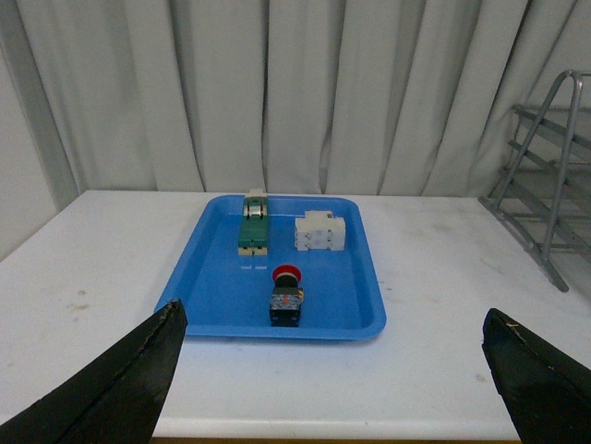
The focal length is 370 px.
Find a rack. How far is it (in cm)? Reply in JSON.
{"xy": [550, 224], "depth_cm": 53.9}
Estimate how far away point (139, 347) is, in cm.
7.8
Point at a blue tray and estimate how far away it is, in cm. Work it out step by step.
Pixel: (224, 287)
Edge pixels: (178, 264), (373, 269)
Span in pixels = √((373 - 178)² + (269 - 264)²) = 195 px
True span ≈ 26.2 cm
Distance = focal length × true span / span in pixels = 370 × 26.2 / 195 = 49.7 cm
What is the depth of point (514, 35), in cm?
57.0
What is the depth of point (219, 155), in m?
0.685
